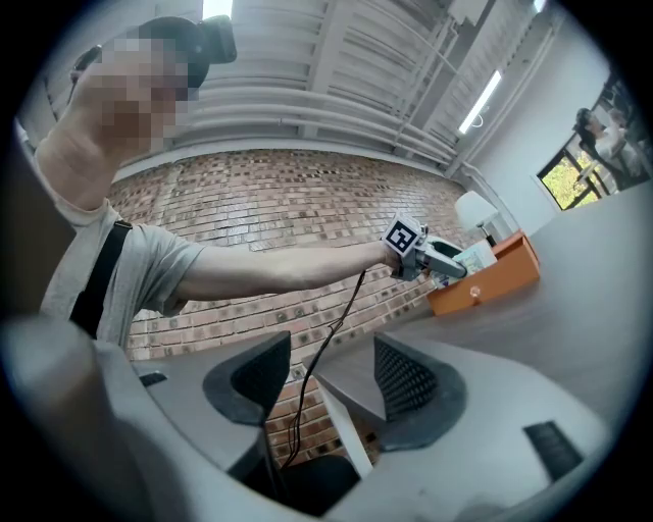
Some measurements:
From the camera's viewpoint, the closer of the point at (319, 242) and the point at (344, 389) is the point at (344, 389).
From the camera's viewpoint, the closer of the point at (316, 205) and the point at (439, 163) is the point at (316, 205).
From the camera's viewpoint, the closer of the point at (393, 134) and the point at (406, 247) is the point at (406, 247).
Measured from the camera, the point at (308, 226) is 85.1 cm away.
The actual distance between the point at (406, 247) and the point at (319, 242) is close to 56.3 cm.
